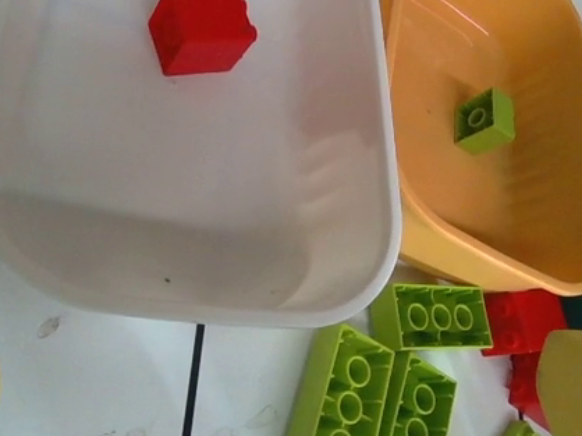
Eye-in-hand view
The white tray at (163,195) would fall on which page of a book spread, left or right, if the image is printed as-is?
Left.

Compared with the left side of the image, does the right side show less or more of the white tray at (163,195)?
Less.

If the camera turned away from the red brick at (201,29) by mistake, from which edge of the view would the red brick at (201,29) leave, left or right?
Left.

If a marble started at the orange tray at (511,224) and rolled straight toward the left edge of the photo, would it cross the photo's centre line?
Yes.

